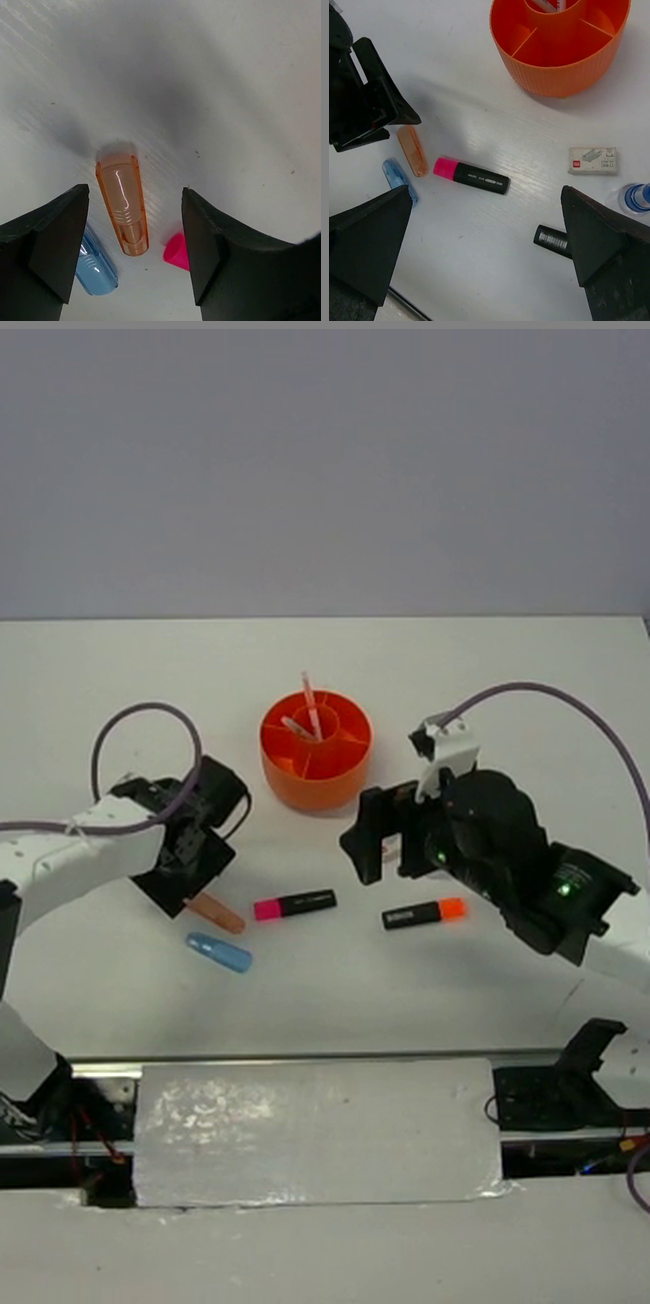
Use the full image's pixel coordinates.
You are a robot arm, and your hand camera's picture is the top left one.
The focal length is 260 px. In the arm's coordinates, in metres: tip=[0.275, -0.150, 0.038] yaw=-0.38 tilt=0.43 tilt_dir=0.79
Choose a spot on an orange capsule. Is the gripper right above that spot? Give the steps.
Orange capsule: at (123, 206)
Going straight down, the gripper lands at: (129, 179)
Gap right in the image ~ -0.005 m
Gap up in the image ~ -0.020 m
Image right, in the arm's axes = (cos(yaw), sin(yaw)) = (cos(-0.38), sin(-0.38)) = (0.929, -0.371)
Image up, in the arm's axes = (-sin(yaw), cos(yaw)) = (0.371, 0.929)
Move = gap right * image right + gap up * image up = -0.005 * (0.929, -0.371) + (-0.020) * (0.371, 0.929) = (-0.012, -0.017) m
New position = tip + move = (0.275, -0.150) + (-0.012, -0.017) = (0.263, -0.167) m
Distance to move = sqrt((-0.012)**2 + (-0.017)**2) = 0.021 m
Lined up (within 0.02 m)? 0.021 >= 0.02, so no
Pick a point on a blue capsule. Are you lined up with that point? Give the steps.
Blue capsule: at (97, 266)
Going straight down, the gripper lands at: (129, 179)
Gap right in the image ~ -0.027 m
Gap up in the image ~ -0.076 m
Image right, in the arm's axes = (cos(yaw), sin(yaw)) = (cos(-0.38), sin(-0.38)) = (0.929, -0.371)
Image up, in the arm's axes = (-sin(yaw), cos(yaw)) = (0.371, 0.929)
Move = gap right * image right + gap up * image up = -0.027 * (0.929, -0.371) + (-0.076) * (0.371, 0.929) = (-0.053, -0.061) m
New position = tip + move = (0.275, -0.150) + (-0.053, -0.061) = (0.222, -0.211) m
Distance to move = sqrt((-0.053)**2 + (-0.061)**2) = 0.081 m
Lined up (within 0.02 m)? 0.081 >= 0.02, so no
